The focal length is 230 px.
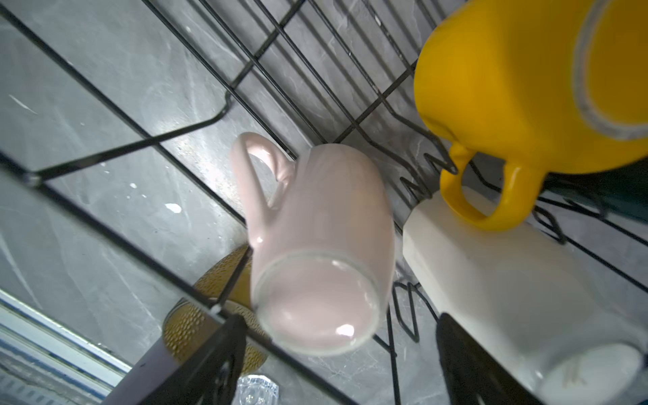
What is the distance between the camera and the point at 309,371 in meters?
0.122

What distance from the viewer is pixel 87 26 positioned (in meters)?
0.162

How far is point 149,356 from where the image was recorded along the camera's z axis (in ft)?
0.684

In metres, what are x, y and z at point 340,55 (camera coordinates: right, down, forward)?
(0.004, -0.100, 0.172)

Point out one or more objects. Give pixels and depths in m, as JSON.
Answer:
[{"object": "white mug", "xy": [508, 280], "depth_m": 0.108}]

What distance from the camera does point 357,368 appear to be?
0.942 feet

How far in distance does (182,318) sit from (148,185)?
117 mm

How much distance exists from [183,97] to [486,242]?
23.2cm

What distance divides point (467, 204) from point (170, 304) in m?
0.298

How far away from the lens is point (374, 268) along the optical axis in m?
0.088

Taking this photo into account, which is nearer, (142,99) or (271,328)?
(271,328)

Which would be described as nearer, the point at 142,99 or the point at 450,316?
the point at 450,316

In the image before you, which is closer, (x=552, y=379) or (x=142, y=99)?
(x=552, y=379)

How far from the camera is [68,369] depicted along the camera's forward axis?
0.873ft

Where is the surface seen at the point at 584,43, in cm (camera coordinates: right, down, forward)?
(7.3, -4.2, 6.6)

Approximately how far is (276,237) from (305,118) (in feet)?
0.392

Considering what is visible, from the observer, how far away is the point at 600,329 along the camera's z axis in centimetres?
8.8

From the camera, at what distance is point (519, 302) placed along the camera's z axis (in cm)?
10.1
